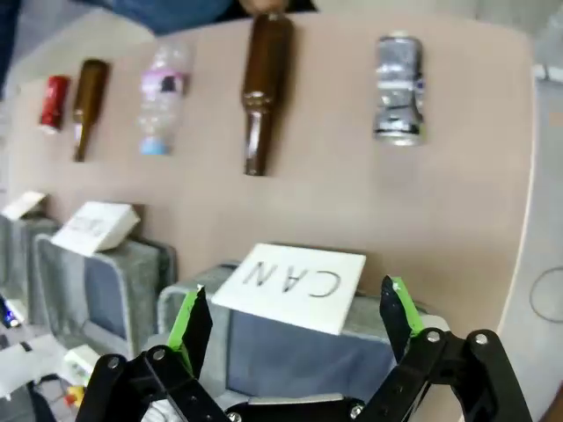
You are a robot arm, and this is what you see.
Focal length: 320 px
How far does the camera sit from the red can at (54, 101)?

54.2 centimetres, roughly.

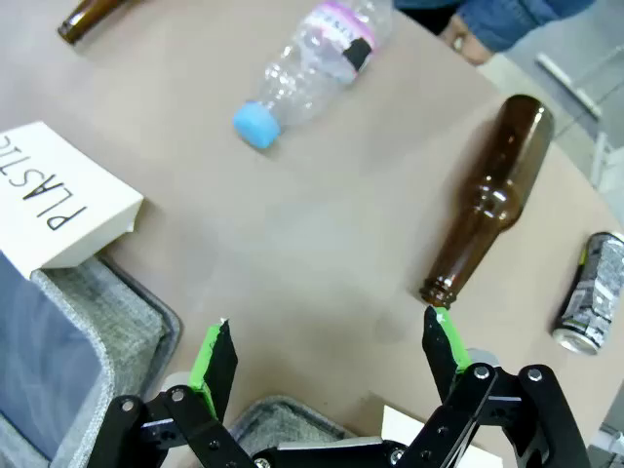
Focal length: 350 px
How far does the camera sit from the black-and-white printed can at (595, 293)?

24.1 centimetres, roughly.

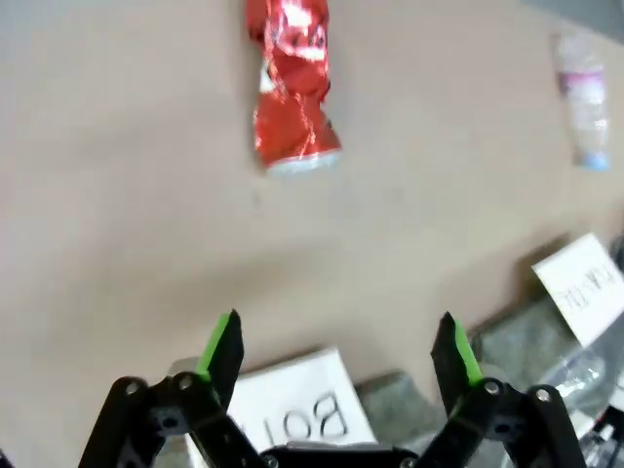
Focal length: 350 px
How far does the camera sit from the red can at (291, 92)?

19.8 centimetres, roughly.

